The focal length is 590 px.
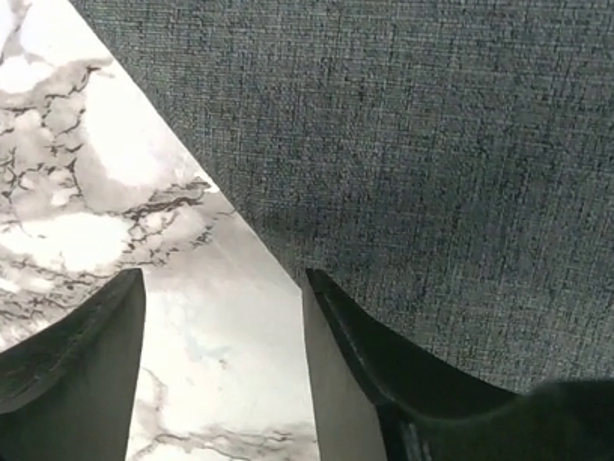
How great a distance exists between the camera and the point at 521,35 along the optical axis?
0.422 feet

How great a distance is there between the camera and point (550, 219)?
5.67 inches

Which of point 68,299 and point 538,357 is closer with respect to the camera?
point 538,357

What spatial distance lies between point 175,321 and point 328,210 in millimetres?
86

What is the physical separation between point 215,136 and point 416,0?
0.063 meters

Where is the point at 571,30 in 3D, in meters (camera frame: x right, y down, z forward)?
(0.054, -0.041, 0.125)

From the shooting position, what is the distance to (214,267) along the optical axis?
0.197m

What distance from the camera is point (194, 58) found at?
155mm

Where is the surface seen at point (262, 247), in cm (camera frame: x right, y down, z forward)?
(-1.4, 0.5, 18.5)

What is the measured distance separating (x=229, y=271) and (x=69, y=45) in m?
0.089

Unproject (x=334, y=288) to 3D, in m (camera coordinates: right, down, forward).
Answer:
(0.006, 0.012, 0.129)

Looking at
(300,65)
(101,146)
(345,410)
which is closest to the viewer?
(345,410)

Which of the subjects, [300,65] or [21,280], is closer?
[300,65]

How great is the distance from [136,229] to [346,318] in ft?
0.382

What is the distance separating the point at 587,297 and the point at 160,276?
134 millimetres

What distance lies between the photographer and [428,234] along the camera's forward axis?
0.157 metres

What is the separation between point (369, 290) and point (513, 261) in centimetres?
3.9

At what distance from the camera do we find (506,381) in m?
0.168

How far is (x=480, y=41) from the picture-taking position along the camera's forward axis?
0.432 feet

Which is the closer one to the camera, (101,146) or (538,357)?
(538,357)

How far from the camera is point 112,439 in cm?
11.5

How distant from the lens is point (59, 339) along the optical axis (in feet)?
0.315

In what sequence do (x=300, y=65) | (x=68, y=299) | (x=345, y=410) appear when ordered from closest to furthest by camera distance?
(x=345, y=410) → (x=300, y=65) → (x=68, y=299)
